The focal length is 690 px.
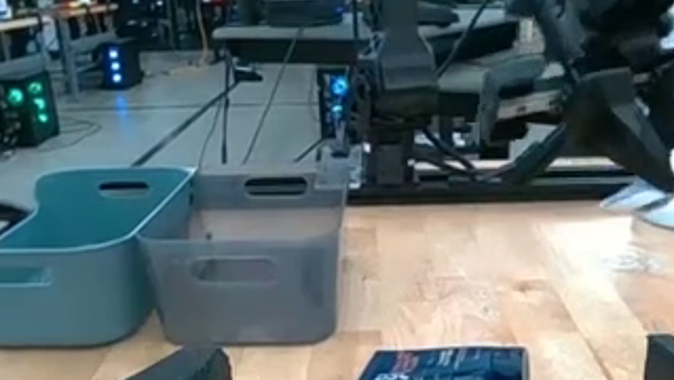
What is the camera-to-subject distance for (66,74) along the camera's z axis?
508.0 centimetres

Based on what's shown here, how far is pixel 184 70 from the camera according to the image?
5.269m

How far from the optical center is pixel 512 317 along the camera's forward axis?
1.637ft

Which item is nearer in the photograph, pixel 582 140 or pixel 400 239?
pixel 582 140

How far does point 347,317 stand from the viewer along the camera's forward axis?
0.514 meters

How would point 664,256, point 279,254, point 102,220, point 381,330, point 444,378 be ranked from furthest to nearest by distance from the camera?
point 102,220
point 664,256
point 381,330
point 279,254
point 444,378

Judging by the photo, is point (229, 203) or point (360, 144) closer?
point (229, 203)

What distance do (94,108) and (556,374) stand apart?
5131 mm

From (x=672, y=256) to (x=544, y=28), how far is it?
0.280m

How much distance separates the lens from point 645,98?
1.328 ft

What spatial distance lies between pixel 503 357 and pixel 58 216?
1.440ft

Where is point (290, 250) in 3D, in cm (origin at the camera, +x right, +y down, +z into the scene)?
(-3.0, 4.0, 44.6)

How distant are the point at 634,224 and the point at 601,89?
332mm

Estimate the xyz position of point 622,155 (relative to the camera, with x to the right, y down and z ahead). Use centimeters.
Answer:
(16.4, -2.0, 38.8)

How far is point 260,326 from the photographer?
47.0 cm

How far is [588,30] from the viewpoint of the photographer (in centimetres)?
40.6

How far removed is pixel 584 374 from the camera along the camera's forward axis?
1.373 feet

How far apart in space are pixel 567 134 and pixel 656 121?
0.051 meters

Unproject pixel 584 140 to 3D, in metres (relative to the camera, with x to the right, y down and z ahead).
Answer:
(0.148, -0.029, 0.404)

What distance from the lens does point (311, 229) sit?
25.45 inches

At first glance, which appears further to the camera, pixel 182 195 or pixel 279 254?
pixel 182 195

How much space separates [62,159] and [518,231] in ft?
12.929

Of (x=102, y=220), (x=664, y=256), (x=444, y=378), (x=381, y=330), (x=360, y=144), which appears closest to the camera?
(x=444, y=378)
